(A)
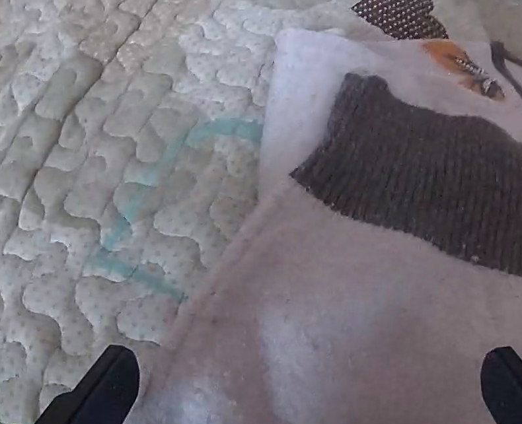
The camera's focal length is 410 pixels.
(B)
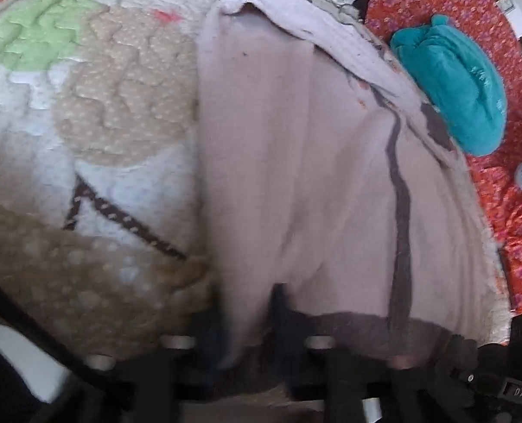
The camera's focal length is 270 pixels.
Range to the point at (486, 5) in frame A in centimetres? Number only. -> 27.7
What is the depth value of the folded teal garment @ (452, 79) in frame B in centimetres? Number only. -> 42.3
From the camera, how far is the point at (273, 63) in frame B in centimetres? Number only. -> 18.5
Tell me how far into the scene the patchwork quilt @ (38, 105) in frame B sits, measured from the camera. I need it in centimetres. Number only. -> 8.5
